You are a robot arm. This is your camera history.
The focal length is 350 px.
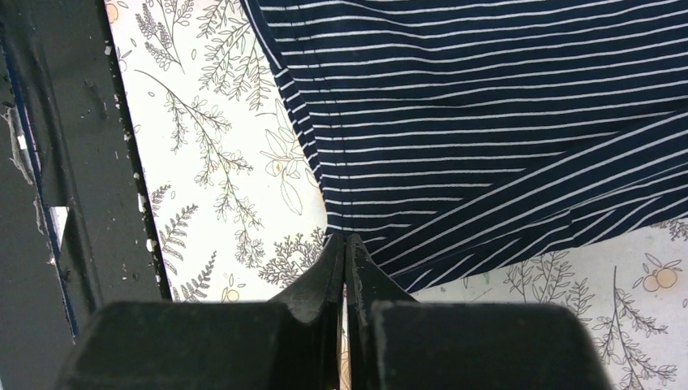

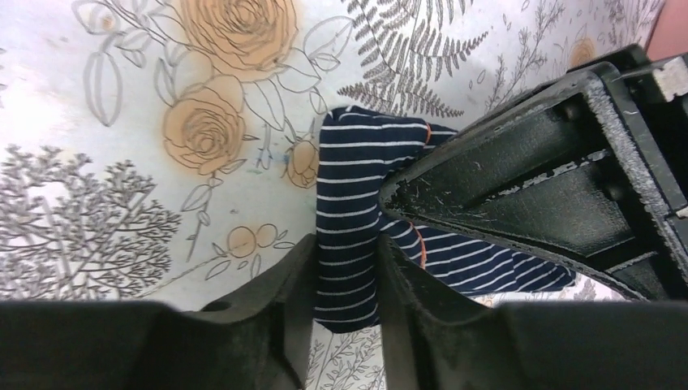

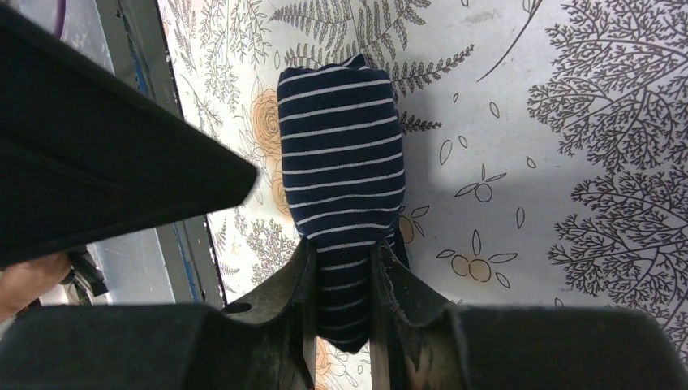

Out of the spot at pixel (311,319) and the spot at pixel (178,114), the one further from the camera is the spot at pixel (178,114).
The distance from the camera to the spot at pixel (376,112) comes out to 12.0 cm.
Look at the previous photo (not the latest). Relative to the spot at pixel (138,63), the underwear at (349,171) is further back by 3.6 cm.
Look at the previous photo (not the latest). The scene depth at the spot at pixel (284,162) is 13.7 cm.
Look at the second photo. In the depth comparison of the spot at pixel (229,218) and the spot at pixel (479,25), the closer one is the spot at pixel (229,218).
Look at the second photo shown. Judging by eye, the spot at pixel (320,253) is 14.2 cm from the camera.
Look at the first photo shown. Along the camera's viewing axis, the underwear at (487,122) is 17.3 cm out.
